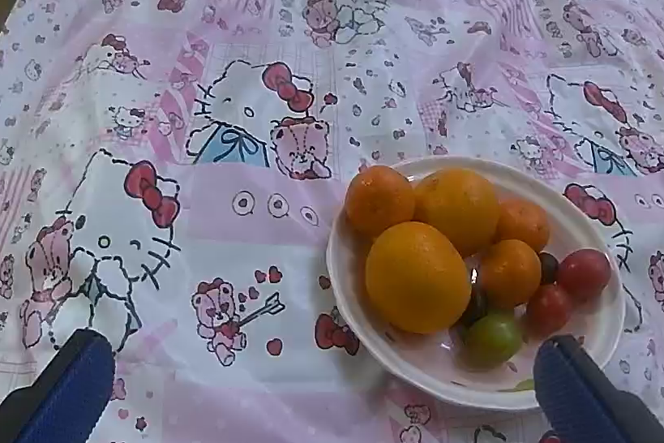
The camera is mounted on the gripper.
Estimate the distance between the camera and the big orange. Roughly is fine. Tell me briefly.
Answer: Somewhere near 26 centimetres.
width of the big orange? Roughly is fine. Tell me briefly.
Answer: 6 centimetres or so.
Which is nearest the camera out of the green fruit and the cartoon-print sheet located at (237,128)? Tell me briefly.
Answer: The green fruit, it seems.
